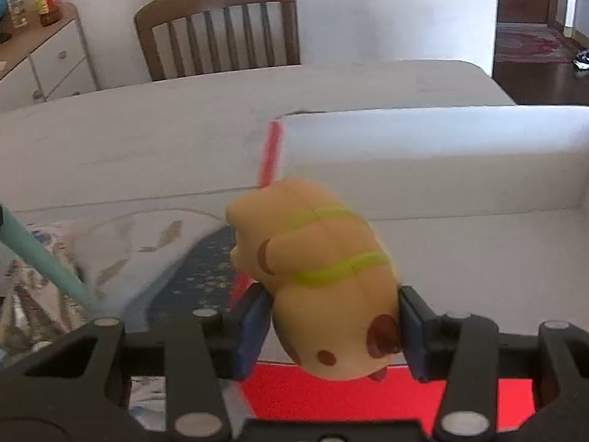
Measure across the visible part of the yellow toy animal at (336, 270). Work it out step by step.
True size ≈ 3.8 cm
Edge pixels: (273, 309), (382, 243)
Apparent size = √((382 - 273)² + (309 - 243)²) = 127 px
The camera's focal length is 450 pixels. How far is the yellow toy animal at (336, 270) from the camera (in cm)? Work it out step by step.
Depth = focal length × true size / apparent size = 450 × 3.8 / 127 = 13.5 cm
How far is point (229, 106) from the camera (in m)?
0.605
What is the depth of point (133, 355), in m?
0.084
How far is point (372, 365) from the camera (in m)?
0.122
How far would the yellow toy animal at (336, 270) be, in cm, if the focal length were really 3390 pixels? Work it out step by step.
Depth = focal length × true size / apparent size = 3390 × 3.8 / 127 = 101.4 cm
